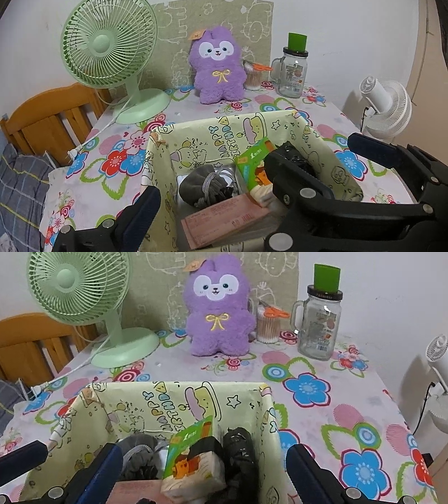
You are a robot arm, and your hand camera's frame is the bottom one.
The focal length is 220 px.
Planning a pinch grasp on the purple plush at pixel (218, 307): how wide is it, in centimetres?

I'd say 12.4 centimeters.

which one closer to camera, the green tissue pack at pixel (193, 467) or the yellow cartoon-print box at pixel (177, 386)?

It's the green tissue pack.

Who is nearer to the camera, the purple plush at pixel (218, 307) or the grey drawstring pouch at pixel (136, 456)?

The grey drawstring pouch, I think.

